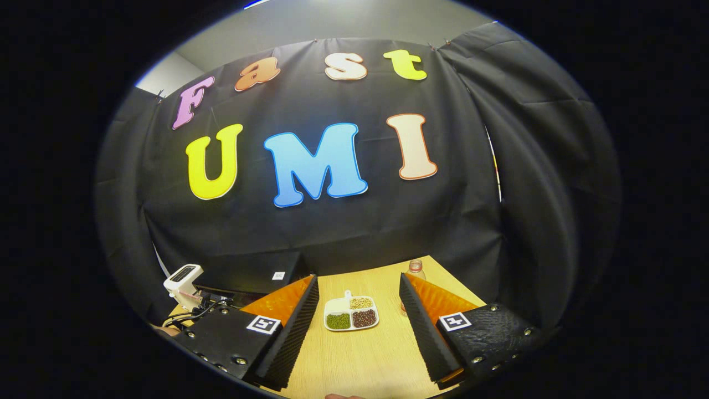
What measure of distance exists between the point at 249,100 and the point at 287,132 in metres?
0.257

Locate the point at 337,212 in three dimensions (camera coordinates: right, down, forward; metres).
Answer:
(-0.067, 0.037, 0.650)

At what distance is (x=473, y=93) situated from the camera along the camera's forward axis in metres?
0.568

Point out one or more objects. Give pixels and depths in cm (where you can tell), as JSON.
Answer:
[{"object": "water bottle", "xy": [414, 270]}, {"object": "oven", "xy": [252, 272], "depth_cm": 41.8}]

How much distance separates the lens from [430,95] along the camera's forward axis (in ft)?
2.000

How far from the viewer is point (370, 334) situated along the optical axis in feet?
1.138

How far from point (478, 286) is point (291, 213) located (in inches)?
38.65

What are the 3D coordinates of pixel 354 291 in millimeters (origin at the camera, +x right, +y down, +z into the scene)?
(-4, 357, 567)

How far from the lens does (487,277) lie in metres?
0.656

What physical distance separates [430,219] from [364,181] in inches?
13.17

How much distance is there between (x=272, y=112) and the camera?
0.537 meters

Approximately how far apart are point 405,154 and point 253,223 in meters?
0.653

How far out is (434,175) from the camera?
664 mm

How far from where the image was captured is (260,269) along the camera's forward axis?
440 millimetres

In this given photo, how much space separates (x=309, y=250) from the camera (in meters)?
0.657
